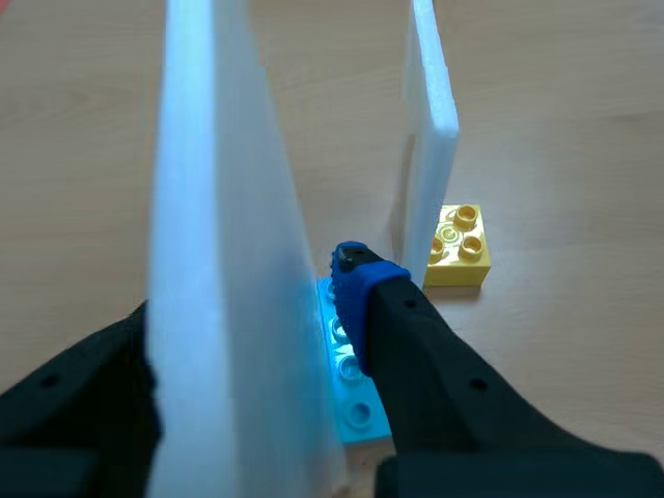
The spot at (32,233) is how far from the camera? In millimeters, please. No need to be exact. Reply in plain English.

Somewhere near 245 mm.

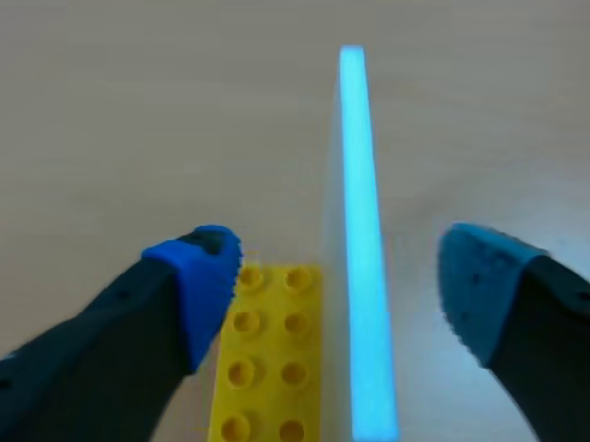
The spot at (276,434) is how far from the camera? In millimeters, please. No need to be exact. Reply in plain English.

Somewhere near 134 mm.

